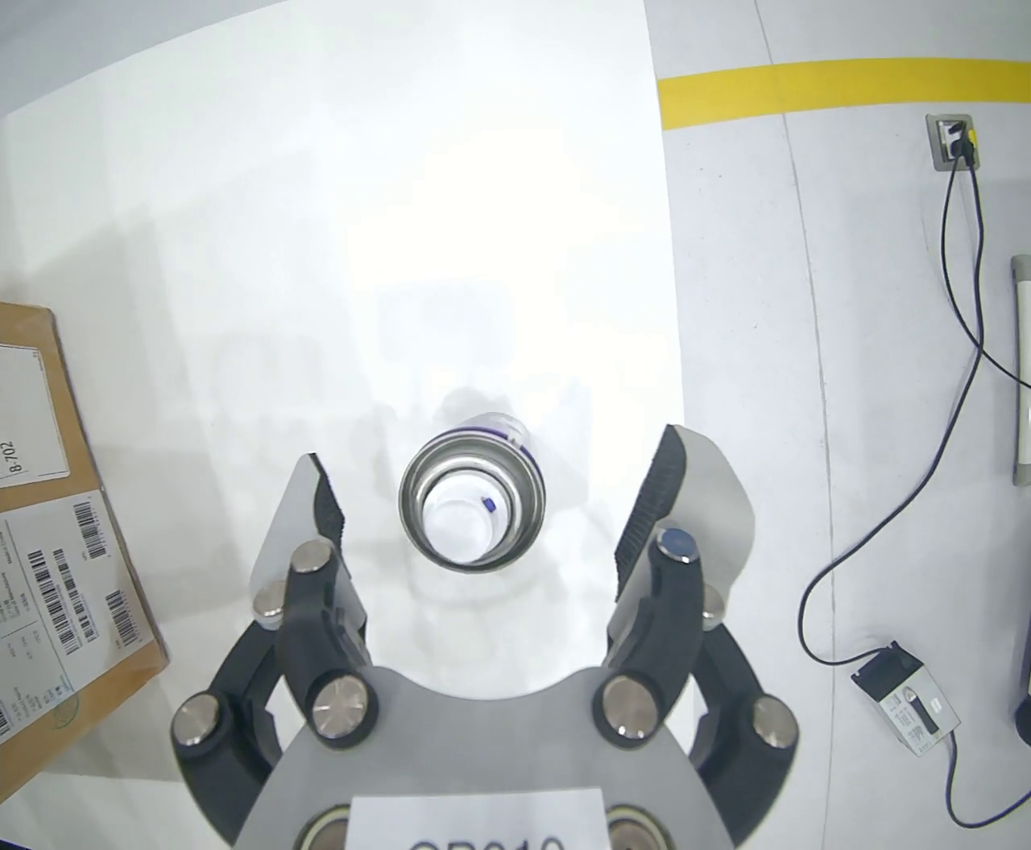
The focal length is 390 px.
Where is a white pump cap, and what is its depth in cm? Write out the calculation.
Pixel: (463, 509)
Edges: (432, 548), (497, 483)
Size in pixels = √((497 − 432)² + (548 − 483)²) = 92 px
Real size ≈ 2.1 cm
Distance from the camera = focal length × real size / size in pixels = 390 × 2.1 / 92 = 8.9 cm
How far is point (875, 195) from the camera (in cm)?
66.3
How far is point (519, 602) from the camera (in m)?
0.214
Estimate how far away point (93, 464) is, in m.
0.222
